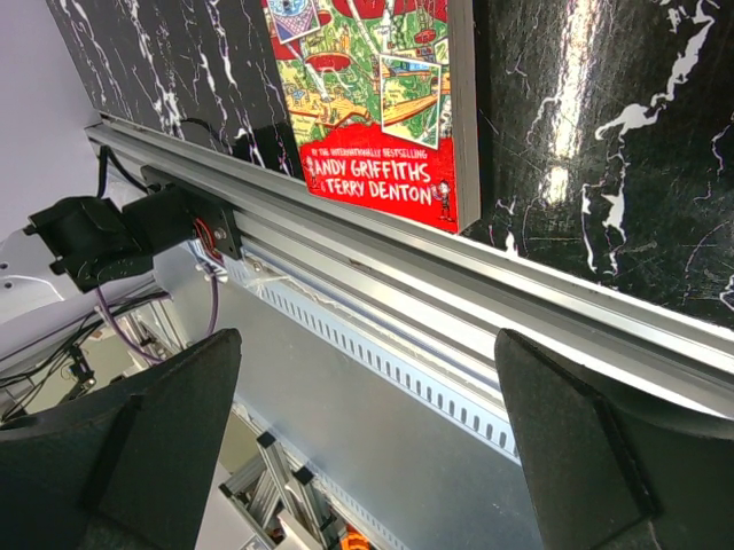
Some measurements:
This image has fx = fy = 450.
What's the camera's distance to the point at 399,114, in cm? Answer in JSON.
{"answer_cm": 22.3}
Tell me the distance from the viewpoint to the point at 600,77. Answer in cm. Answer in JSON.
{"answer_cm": 16.9}
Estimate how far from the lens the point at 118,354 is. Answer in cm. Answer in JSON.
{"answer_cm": 140.9}
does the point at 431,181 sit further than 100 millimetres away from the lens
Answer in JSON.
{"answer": true}
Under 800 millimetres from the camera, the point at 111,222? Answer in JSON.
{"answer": true}
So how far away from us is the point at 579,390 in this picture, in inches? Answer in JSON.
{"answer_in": 3.6}
